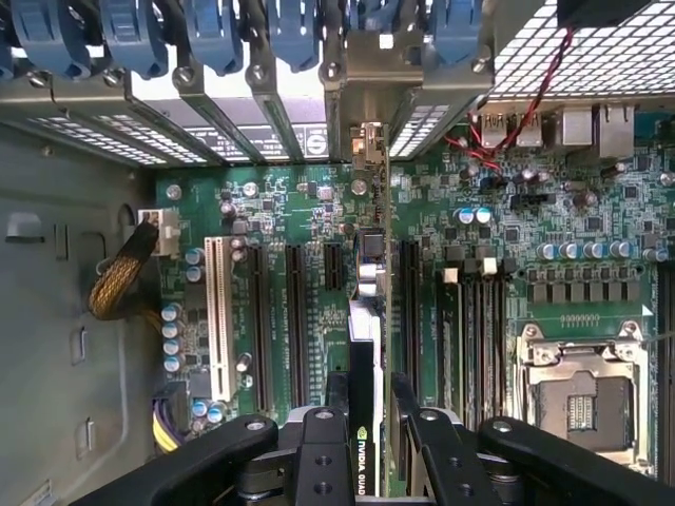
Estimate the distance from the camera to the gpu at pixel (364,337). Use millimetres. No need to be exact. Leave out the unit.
145

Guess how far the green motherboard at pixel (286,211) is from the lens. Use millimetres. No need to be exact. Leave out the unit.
224

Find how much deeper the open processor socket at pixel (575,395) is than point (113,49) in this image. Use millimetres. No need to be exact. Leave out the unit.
129

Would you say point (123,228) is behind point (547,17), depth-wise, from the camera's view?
Yes.

